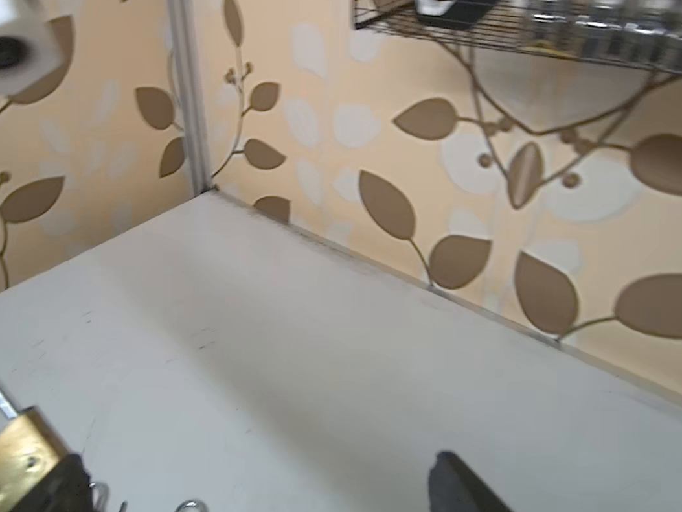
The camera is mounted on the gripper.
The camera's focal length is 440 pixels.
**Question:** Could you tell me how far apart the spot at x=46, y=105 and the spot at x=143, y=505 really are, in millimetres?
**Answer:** 569 mm

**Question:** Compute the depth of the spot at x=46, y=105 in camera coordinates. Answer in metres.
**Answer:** 0.607 m

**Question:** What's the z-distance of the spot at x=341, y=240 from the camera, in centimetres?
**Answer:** 74.6 cm

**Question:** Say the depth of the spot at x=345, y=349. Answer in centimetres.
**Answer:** 54.4 cm

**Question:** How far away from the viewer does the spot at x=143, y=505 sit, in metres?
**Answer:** 0.374 m

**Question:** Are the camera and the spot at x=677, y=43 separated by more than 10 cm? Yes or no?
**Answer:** Yes

